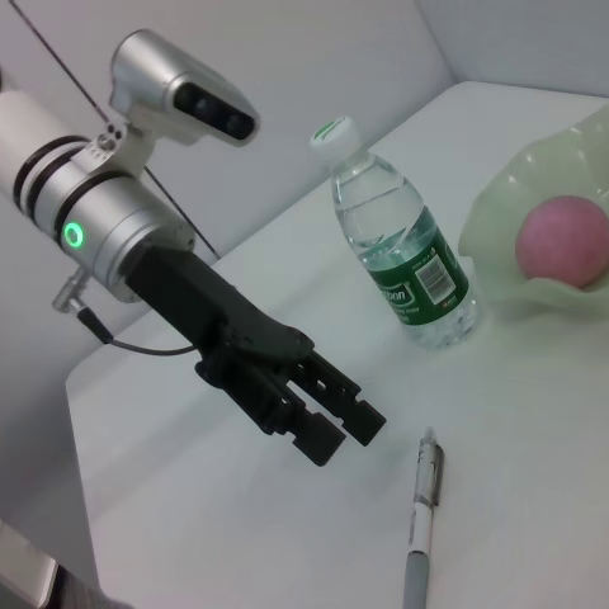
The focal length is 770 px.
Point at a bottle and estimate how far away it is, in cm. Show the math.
Pixel: (401, 249)
Endpoints: (327, 124), (457, 342)
Span in the image = sqrt((457 - 327)^2 + (342 - 124)^2) = 254 px
True span: about 17.9 cm
Depth = focal length * true span / span in the image = 770 * 17.9 / 254 = 54.3 cm
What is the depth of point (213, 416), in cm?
64.7
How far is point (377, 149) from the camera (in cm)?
93.0
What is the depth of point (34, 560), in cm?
190.6
